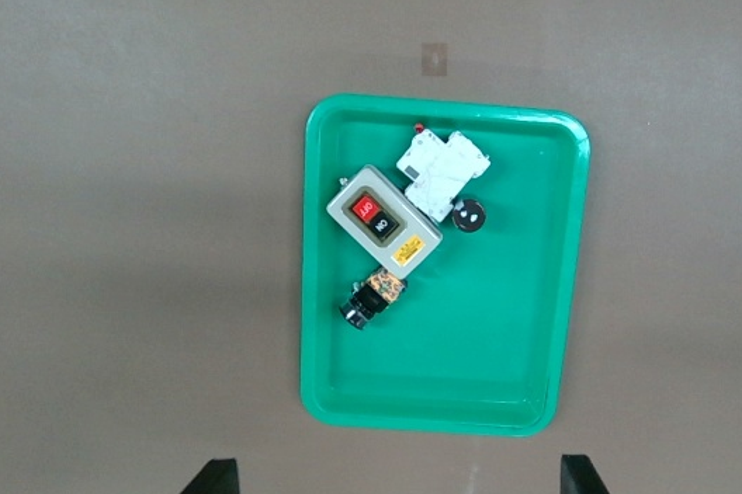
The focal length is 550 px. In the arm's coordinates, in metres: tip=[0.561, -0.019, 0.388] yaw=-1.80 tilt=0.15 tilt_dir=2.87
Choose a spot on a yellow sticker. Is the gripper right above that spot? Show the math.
Yellow sticker: pixel (409, 249)
Going straight down, the gripper lands at: (427, 239)
Error right in the picture ~ -0.017 m
Error up in the picture ~ -0.008 m
Picture right, in the arm's axes = (cos(yaw), sin(yaw)) = (cos(-1.80), sin(-1.80)) = (-0.227, -0.974)
Picture up, in the arm's axes = (-sin(yaw), cos(yaw)) = (0.974, -0.227)
Move = error right * picture right + error up * picture up = -0.017 * (-0.227, -0.974) + (-0.008) * (0.974, -0.227) = (-0.004, 0.018) m
Goal = tip + move = (0.561, -0.019) + (-0.004, 0.018) = (0.557, -0.001) m
Distance to move = sqrt((-0.004)**2 + 0.018**2) = 0.018 m
Lined up (within 0.02 m)? 0.018 < 0.02, so yes
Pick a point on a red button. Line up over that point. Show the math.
Red button: pixel (366, 207)
Going straight down, the gripper lands at: (427, 239)
Error right in the picture ~ -0.054 m
Error up in the picture ~ 0.033 m
Picture right, in the arm's axes = (cos(yaw), sin(yaw)) = (cos(-1.80), sin(-1.80)) = (-0.227, -0.974)
Picture up, in the arm's axes = (-sin(yaw), cos(yaw)) = (0.974, -0.227)
Move = error right * picture right + error up * picture up = -0.054 * (-0.227, -0.974) + 0.033 * (0.974, -0.227) = (0.044, 0.045) m
Goal = tip + move = (0.561, -0.019) + (0.044, 0.045) = (0.605, 0.026) m
Distance to move = sqrt(0.044**2 + 0.045**2) = 0.063 m
Lined up already (within 0.02 m)? 0.063 >= 0.02, so no
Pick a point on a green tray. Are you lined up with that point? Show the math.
Green tray: pixel (463, 357)
Going straight down, the gripper lands at: (427, 239)
Error right in the picture ~ 0.033 m
Error up in the picture ~ -0.137 m
Picture right, in the arm's axes = (cos(yaw), sin(yaw)) = (cos(-1.80), sin(-1.80)) = (-0.227, -0.974)
Picture up, in the arm's axes = (-sin(yaw), cos(yaw)) = (0.974, -0.227)
Move = error right * picture right + error up * picture up = 0.033 * (-0.227, -0.974) + (-0.137) * (0.974, -0.227) = (-0.141, -0.001) m
Goal = tip + move = (0.561, -0.019) + (-0.141, -0.001) = (0.420, -0.020) m
Distance to move = sqrt((-0.141)**2 + (-0.001)**2) = 0.141 m
Lined up (within 0.02 m)? 0.141 >= 0.02, so no
